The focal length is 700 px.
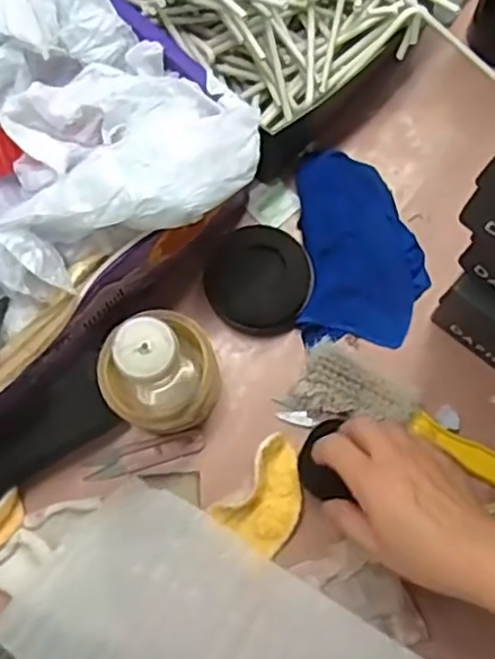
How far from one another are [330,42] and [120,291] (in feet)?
0.898

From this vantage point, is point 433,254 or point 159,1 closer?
point 159,1

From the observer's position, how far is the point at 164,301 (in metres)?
0.601

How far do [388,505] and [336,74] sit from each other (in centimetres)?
35.6

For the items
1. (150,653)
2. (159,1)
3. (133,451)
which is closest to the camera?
(150,653)

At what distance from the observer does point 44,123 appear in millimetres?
498

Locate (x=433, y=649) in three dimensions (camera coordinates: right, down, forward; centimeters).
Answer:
(14.4, 24.6, 55.4)

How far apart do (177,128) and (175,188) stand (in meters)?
0.044

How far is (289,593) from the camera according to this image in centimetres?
49.1

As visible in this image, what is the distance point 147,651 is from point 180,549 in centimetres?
6.7

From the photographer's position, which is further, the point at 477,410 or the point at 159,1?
the point at 477,410

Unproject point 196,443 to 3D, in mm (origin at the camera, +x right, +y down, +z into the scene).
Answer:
(-42, 95, 594)

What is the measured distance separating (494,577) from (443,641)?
0.178 metres

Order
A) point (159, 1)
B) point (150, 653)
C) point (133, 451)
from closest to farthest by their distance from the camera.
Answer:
point (150, 653) < point (159, 1) < point (133, 451)

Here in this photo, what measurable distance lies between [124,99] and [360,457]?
302 mm

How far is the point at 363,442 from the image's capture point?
1.564ft

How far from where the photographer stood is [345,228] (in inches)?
24.23

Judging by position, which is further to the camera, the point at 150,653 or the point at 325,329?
the point at 325,329

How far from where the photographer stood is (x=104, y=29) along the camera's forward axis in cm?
49.7

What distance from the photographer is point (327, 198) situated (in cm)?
61.9

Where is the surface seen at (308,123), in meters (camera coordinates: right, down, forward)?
(0.057, -0.193, 0.638)

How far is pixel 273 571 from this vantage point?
1.638ft

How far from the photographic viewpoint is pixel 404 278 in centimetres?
60.9
